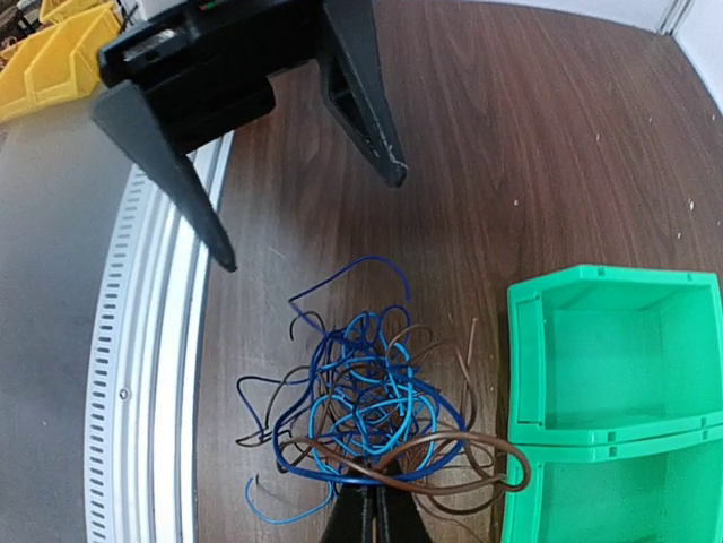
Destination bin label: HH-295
[request] how far is the point at [69, 395] from the wooden table at [508, 136] in real life
A rough figure will do.
[reply] 53 centimetres
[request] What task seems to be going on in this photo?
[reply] A gripper seems to be picking up strands from a tangled pile, perhaps to sort them into bins.
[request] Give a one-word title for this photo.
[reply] Tangle
[request] Verify: the wooden table at [508, 136] has smaller depth from the camera than the point at [383, 387]. True or false?
[reply] false
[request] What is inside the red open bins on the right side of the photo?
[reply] The bins are green, and look empty.
[request] What's the range from the camera to the point at [482, 376]? A rough figure will do.
[reply] 29 centimetres
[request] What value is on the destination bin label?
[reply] The destination bin label reads HH-295.
[request] In this picture, how far from the camera is the point at [493, 60]? A rough figure will do.
[reply] 41 centimetres
